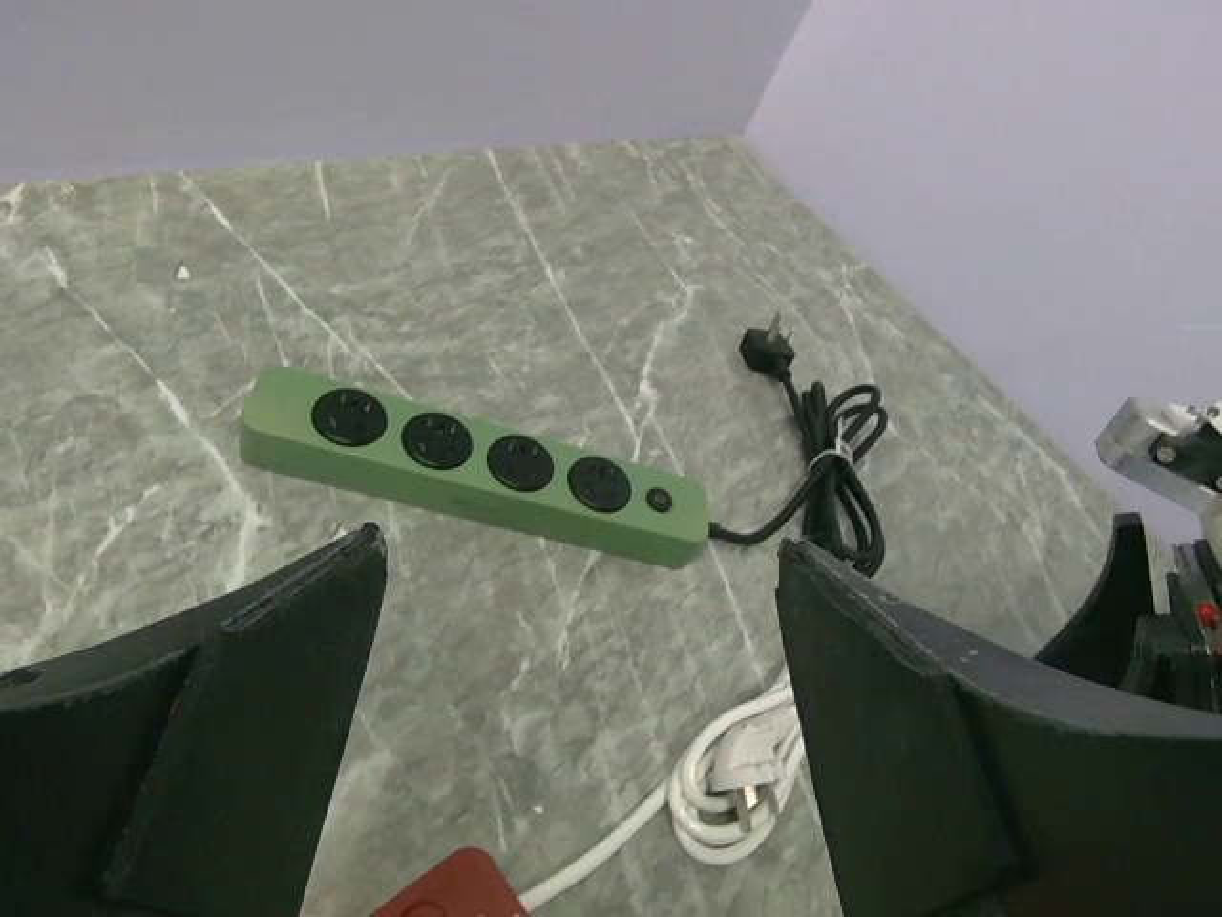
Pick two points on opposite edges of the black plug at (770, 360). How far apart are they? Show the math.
Physical size ≈ 4.1 cm
Opposite edges: (758, 330), (778, 379)
Size in the image = √((778 − 758)² + (379 − 330)²) = 53 px
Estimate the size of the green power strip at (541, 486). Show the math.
Physical size ≈ 24.7 cm
Opposite edges: (243, 409), (707, 529)
Size in the image = √((707 − 243)² + (529 − 409)²) = 479 px
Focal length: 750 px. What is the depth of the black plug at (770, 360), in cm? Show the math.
Depth = focal length × physical size / size in the image = 750 × 4.1 / 53 = 58.0 cm
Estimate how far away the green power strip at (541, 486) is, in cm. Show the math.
Depth = focal length × physical size / size in the image = 750 × 24.7 / 479 = 38.7 cm
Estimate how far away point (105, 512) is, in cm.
33.3
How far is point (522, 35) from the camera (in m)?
0.57
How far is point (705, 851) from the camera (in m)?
0.34
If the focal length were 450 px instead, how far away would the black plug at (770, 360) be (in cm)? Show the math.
Depth = focal length × physical size / size in the image = 450 × 4.1 / 53 = 34.8 cm
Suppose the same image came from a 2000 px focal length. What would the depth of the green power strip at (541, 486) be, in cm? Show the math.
Depth = focal length × physical size / size in the image = 2000 × 24.7 / 479 = 103.1 cm
